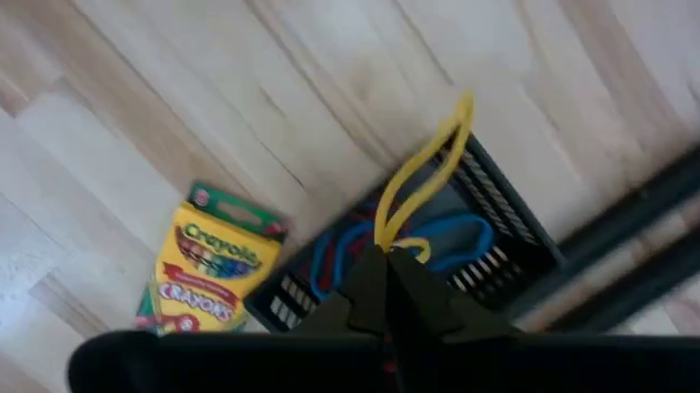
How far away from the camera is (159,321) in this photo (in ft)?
0.817

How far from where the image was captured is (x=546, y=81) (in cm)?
23.5

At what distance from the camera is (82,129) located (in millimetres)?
227

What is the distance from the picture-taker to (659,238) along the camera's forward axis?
0.263m

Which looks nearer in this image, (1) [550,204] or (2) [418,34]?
(2) [418,34]

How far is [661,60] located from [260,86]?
0.861 feet

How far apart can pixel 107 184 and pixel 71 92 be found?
6.0cm

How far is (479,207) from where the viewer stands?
247 mm

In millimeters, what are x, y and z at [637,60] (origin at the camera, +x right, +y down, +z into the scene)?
(188, -89, 235)

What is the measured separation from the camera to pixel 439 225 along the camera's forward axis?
249mm

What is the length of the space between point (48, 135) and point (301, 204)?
0.166 metres

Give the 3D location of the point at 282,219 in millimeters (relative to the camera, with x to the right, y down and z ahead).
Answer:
(-46, 16, 248)

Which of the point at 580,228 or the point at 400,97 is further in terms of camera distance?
the point at 580,228

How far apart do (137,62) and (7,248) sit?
0.158 meters

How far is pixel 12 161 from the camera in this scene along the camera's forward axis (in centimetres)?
22.9

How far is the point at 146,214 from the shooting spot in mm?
242

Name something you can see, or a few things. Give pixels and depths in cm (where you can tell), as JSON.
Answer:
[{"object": "black bin", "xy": [505, 220], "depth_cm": 23.0}, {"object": "yellow band", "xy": [427, 180]}]
